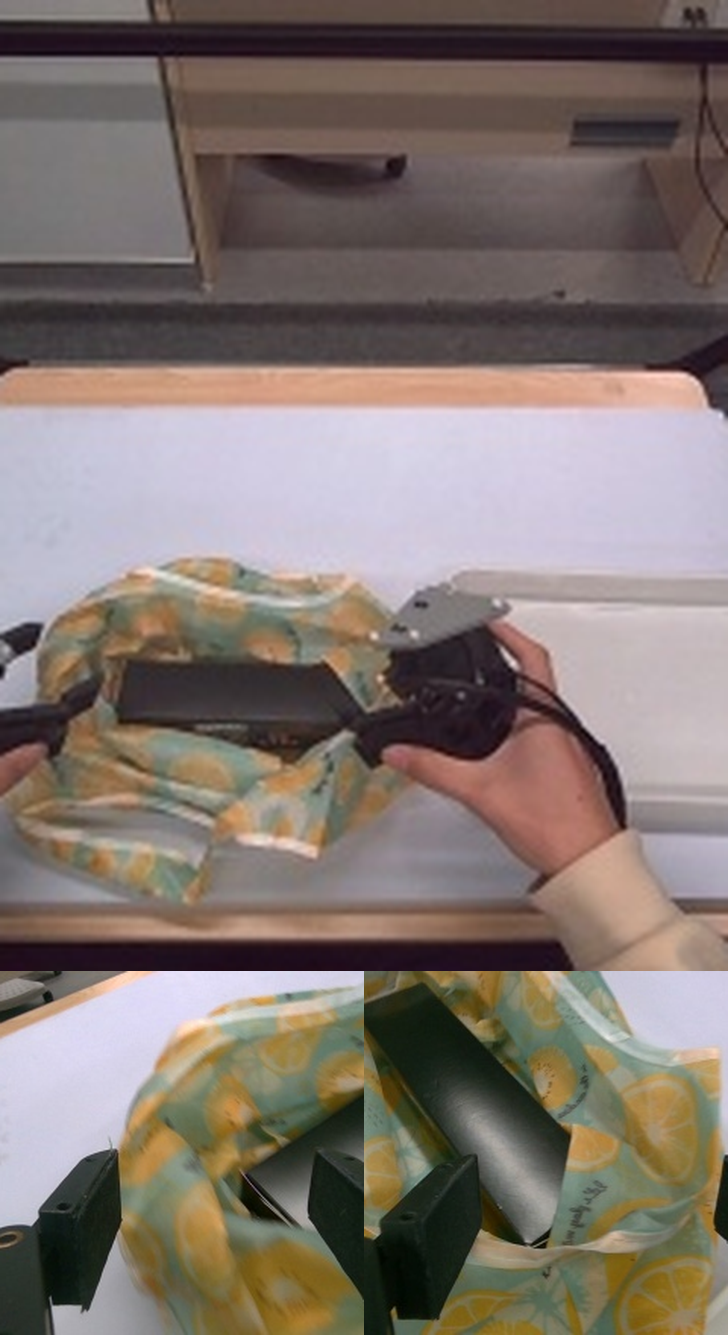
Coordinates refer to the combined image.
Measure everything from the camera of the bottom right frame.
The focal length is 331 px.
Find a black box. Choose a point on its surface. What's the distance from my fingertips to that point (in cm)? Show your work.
Where the fingertips would meet: pixel (596, 1171), depth ≈ 11.2 cm
Black box: pixel (469, 1114), depth ≈ 16.0 cm
Ahead = object depth - fingertip depth = 16.0 - 11.2 = 4.8 cm
Right of the fingertips ≈ -5.8 cm
Down from the fingertips ≈ -2.5 cm
Total distance = √(ahead² + right² + down²) = √(4.8² + (-5.8)² + (-2.5)²) = 7.9 cm
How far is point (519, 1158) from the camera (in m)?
0.149
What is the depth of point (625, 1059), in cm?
15.4
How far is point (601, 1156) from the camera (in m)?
0.145
